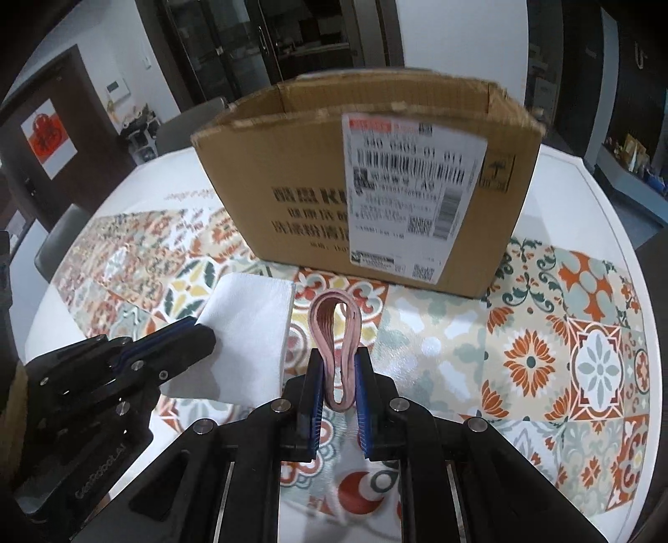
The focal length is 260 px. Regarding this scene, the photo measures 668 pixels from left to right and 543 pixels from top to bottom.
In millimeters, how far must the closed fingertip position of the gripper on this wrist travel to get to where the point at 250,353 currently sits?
49

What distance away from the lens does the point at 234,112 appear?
0.183 metres

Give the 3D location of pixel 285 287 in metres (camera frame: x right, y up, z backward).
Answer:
(-0.030, 0.000, -0.144)

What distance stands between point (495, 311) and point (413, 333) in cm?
7.7

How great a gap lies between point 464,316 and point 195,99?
2099mm

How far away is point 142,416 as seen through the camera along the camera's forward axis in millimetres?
64

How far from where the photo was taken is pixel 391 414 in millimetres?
74

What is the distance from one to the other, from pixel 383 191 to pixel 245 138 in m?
0.093

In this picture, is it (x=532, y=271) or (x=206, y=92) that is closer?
(x=532, y=271)

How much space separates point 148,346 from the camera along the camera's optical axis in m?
0.095

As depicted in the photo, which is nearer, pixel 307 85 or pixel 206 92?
pixel 307 85

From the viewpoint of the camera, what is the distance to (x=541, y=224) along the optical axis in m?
0.230

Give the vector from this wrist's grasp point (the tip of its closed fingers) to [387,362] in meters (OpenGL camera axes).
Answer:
(0.037, -0.020, -0.059)

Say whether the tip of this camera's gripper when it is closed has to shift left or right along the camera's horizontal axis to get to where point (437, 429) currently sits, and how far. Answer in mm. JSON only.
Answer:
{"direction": "right", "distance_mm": 30}

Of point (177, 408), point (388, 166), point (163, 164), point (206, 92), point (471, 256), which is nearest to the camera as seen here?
point (388, 166)

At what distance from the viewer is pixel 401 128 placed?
10.4cm

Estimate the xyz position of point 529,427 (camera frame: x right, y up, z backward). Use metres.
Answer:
(0.146, -0.106, -0.133)

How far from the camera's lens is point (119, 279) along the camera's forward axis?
1.064ft

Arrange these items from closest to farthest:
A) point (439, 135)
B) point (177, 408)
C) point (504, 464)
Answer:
point (504, 464), point (439, 135), point (177, 408)

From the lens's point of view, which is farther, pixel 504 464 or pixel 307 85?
pixel 307 85

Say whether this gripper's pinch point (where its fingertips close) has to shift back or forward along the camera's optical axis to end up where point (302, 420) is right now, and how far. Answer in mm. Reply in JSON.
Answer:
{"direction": "back", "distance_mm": 59}

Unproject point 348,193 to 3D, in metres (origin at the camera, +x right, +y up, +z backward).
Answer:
(0.007, 0.058, -0.152)

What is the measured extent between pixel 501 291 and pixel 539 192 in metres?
0.200

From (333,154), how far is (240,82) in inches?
68.62

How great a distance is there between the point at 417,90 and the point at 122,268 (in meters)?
0.507

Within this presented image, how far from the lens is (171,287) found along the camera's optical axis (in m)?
0.279

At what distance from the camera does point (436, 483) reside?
44mm
